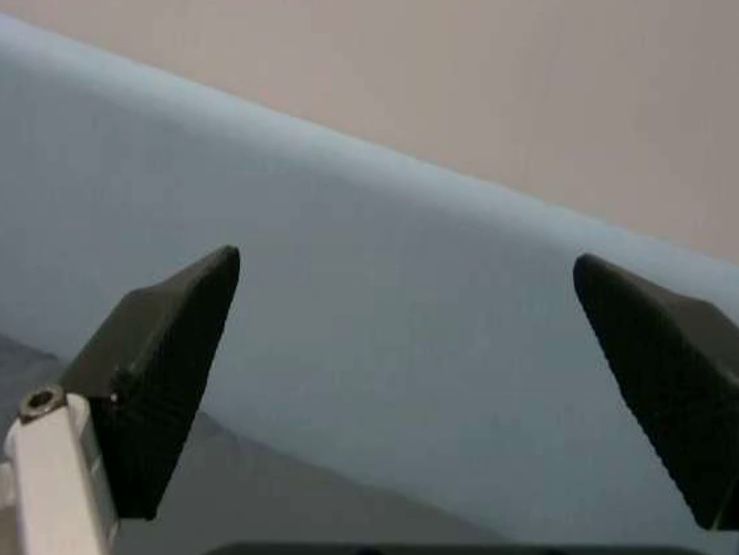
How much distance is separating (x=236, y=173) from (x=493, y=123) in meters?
0.388

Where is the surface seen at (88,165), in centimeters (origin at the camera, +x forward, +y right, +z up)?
(62.2, -41.2, 12.3)

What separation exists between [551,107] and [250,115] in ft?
1.453

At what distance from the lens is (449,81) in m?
0.649

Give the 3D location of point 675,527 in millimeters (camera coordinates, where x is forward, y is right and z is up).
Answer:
(604, 433, -266)

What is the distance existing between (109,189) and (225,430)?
1.048 feet

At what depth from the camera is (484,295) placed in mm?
574

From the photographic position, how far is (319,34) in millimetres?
654

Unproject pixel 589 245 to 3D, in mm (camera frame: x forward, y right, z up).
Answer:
(550, 285, 31)

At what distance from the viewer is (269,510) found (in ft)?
1.817

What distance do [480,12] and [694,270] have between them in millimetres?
394

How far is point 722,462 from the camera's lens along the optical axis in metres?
0.082

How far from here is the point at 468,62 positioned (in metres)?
0.640

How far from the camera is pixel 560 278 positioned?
1.824ft

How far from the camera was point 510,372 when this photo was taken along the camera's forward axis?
592mm

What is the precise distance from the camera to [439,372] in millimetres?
605

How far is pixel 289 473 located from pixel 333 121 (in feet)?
1.336

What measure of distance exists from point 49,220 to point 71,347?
0.524ft
